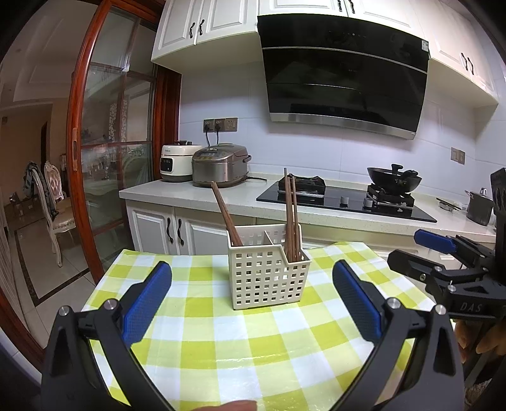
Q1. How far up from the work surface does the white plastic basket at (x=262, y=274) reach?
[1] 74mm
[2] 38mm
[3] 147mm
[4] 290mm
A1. 3

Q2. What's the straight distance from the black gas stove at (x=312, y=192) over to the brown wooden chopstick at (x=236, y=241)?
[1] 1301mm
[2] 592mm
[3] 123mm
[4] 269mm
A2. 2

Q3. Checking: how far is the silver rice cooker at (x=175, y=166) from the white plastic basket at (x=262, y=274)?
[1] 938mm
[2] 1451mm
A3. 1

